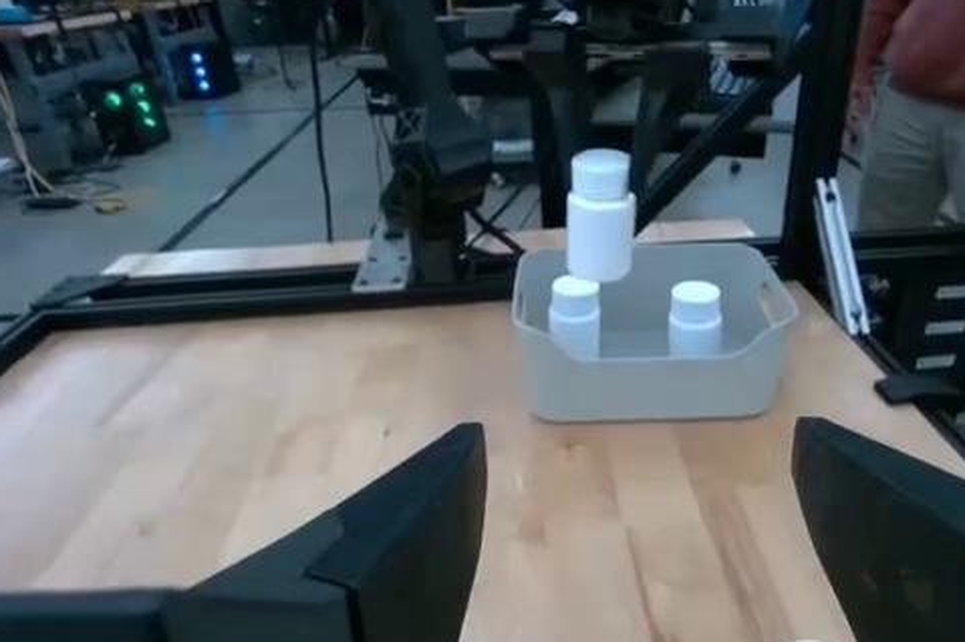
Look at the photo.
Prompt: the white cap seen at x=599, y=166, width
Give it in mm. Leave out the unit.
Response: 30

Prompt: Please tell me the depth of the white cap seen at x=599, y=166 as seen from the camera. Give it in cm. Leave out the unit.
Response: 36.1

